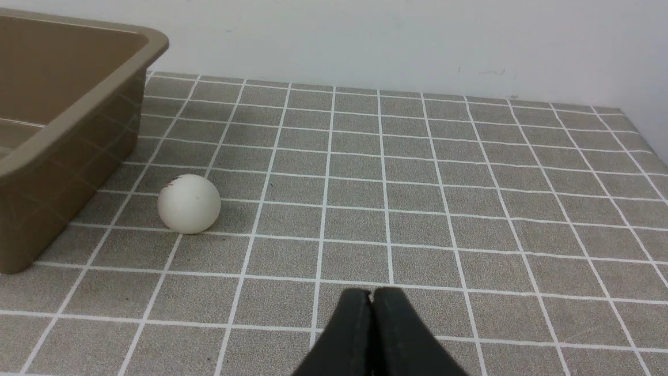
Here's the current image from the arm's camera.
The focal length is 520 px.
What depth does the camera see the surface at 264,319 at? 309 millimeters
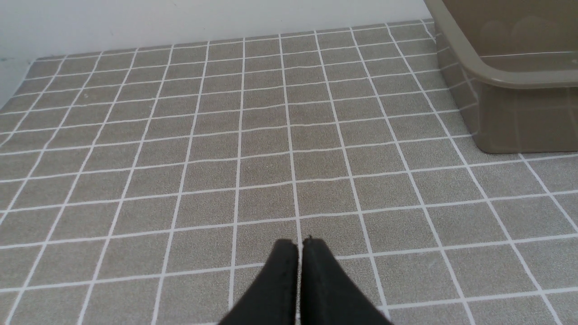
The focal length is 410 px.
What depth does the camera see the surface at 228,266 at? 281 millimeters
